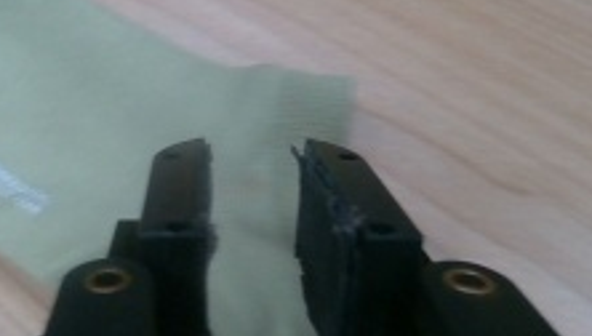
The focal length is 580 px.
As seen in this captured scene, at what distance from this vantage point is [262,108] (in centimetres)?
15.3

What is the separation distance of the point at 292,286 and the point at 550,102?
9.7 cm

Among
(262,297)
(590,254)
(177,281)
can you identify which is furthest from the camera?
(590,254)

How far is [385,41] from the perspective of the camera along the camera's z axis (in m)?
0.18

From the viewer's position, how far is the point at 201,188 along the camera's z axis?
0.08m

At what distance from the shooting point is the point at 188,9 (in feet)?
0.61

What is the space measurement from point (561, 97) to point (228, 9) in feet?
0.33

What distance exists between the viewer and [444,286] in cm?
7.3

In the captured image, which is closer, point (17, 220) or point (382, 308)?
point (382, 308)

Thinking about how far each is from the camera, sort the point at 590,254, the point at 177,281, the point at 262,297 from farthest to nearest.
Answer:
the point at 590,254, the point at 262,297, the point at 177,281

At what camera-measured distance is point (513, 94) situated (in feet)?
0.59

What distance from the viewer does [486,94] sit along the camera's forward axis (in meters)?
0.18

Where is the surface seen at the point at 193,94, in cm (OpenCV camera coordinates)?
(-3.0, -2.1, 16.4)

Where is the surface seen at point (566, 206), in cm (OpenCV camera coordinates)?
(7.0, 1.0, 16.7)

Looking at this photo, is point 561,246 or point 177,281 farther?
point 561,246

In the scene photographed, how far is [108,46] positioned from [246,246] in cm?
7.8

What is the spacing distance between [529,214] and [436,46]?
2.22 inches

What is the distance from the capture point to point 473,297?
0.237 ft

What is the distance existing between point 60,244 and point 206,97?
5.7 cm

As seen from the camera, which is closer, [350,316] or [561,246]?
[350,316]

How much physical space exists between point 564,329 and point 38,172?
0.14 metres

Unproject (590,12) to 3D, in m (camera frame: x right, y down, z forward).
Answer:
(0.088, -0.048, 0.194)

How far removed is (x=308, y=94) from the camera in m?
0.15
